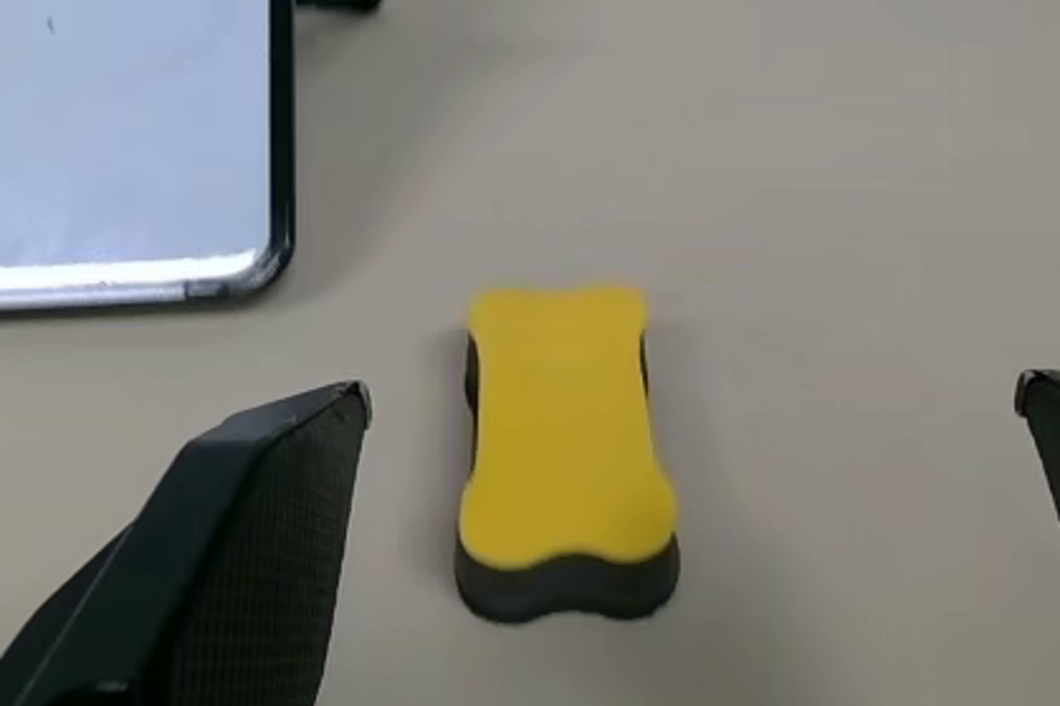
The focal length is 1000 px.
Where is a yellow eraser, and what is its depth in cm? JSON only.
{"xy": [567, 507], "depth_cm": 16.5}
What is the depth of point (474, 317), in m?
0.20
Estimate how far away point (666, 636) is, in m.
0.17
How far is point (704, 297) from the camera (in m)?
0.23
